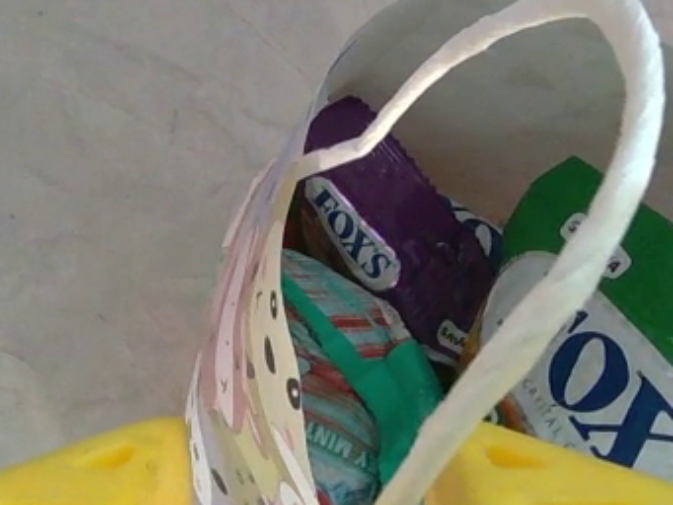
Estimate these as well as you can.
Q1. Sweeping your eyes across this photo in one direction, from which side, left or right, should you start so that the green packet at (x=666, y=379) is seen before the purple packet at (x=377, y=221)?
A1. right

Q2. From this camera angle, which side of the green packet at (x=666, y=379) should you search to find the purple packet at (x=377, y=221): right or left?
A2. left

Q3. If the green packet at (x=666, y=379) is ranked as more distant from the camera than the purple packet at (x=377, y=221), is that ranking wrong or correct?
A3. wrong

